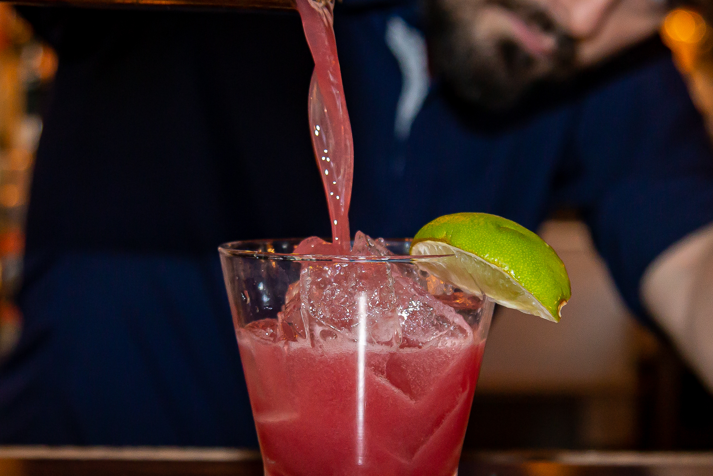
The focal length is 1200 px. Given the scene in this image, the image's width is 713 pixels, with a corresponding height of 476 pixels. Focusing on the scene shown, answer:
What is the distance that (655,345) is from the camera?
3.06m

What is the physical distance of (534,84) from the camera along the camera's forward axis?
1.64 meters

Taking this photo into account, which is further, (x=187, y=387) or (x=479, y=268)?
(x=187, y=387)

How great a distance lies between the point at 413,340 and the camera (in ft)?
2.60

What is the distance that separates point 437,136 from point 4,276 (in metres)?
1.18

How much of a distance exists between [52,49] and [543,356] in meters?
1.54

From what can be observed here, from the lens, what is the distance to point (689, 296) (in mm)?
1688

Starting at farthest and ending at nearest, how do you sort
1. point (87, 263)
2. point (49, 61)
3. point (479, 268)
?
1. point (49, 61)
2. point (87, 263)
3. point (479, 268)

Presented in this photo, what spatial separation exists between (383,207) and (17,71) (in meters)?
1.25

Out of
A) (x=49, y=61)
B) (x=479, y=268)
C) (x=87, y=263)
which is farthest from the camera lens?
(x=49, y=61)

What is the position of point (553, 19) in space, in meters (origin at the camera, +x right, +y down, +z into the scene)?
(0.26, -0.29, 1.59)

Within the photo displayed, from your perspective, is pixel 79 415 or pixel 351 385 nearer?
pixel 351 385

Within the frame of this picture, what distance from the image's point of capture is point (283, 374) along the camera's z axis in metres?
0.82

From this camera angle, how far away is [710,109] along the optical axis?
4.50m

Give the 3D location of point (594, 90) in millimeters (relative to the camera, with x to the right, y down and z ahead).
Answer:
(368, -229, 1851)

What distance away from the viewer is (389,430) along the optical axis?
801 mm

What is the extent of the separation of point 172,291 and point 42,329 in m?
0.19

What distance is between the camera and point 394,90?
67.7 inches

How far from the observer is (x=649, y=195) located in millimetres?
1767

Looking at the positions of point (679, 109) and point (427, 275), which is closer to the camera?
point (427, 275)

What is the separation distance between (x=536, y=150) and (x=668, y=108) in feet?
0.71

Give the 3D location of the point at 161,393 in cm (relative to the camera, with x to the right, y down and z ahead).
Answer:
(-28, 22, 173)

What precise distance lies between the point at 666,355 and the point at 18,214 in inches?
60.8
